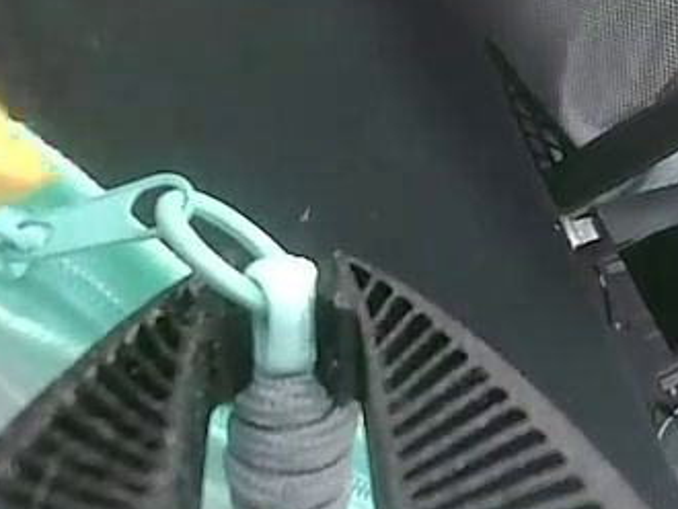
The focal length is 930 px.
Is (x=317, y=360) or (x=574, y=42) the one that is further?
(x=574, y=42)

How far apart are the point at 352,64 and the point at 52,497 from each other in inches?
16.93

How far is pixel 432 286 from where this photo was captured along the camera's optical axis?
47.2cm

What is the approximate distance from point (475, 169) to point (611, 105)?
21.7 cm

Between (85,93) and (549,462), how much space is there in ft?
1.119

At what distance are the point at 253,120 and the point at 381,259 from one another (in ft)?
0.303

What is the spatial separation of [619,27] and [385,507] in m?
0.635

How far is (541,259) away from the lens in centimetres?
52.7

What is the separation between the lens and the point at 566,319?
0.519 m

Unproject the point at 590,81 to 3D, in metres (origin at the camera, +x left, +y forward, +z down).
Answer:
(-0.192, 0.700, -0.132)

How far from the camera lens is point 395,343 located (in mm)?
115

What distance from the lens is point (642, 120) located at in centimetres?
65.5

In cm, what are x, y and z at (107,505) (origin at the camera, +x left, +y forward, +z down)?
(2.1, 9.1, 2.3)

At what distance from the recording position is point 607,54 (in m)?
0.681

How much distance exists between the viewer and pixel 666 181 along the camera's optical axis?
88.0cm

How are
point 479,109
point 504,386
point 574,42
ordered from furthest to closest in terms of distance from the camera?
point 574,42 > point 479,109 > point 504,386

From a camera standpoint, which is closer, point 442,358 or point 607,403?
point 442,358

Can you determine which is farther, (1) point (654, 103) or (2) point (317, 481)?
(1) point (654, 103)

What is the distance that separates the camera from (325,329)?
123 millimetres

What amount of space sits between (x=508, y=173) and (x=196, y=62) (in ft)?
0.655

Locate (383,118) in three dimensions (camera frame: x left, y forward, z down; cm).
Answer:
(-2.4, 49.8, -7.3)

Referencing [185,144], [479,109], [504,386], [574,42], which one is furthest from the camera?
[574,42]

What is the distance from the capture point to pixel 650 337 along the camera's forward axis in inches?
62.37
